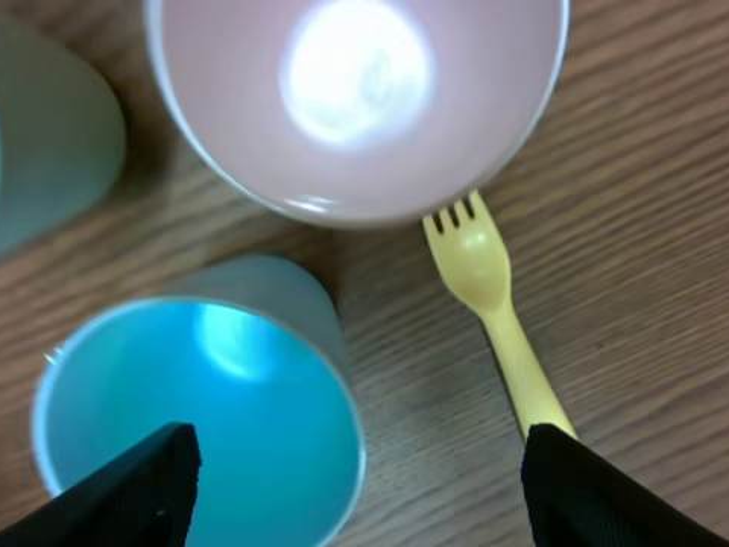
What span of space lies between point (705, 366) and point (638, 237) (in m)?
0.064

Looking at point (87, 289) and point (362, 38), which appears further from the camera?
point (87, 289)

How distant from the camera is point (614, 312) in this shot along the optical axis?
196 millimetres

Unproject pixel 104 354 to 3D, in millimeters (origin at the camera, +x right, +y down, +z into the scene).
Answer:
(-67, 21, 124)

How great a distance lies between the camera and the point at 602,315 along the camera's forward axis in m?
0.196

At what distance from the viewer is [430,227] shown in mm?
180

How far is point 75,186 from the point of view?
0.447 feet

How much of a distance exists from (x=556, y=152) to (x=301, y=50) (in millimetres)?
97

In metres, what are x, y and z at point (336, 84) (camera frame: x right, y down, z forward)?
(-0.010, -0.065, 0.169)

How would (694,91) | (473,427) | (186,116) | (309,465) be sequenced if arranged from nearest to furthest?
(186,116) → (309,465) → (694,91) → (473,427)

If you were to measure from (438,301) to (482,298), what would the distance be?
0.057ft

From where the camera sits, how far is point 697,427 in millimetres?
210

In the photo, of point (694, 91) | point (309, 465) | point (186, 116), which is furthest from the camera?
point (694, 91)

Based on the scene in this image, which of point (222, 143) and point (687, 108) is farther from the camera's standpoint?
point (687, 108)

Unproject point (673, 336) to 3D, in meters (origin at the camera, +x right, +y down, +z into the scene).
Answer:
(0.124, 0.025, 0.199)

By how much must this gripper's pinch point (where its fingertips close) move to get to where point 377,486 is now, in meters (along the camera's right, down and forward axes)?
(0.008, 0.058, 0.119)

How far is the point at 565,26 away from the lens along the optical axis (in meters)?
0.092

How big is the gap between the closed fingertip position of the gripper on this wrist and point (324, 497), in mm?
46

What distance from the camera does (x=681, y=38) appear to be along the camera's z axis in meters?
0.170

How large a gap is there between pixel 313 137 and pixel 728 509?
240mm

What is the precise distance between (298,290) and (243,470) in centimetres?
5.9

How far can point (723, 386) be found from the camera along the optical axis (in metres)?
0.205

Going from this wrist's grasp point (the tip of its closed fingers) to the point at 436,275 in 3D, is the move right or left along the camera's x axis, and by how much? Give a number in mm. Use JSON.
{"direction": "right", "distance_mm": 30}

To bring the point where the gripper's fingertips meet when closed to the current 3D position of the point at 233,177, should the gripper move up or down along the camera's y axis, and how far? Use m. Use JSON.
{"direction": "up", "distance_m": 0.053}

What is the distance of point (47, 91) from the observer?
11.6 cm

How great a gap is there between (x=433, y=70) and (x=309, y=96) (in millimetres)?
43

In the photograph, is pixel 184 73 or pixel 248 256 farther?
pixel 248 256
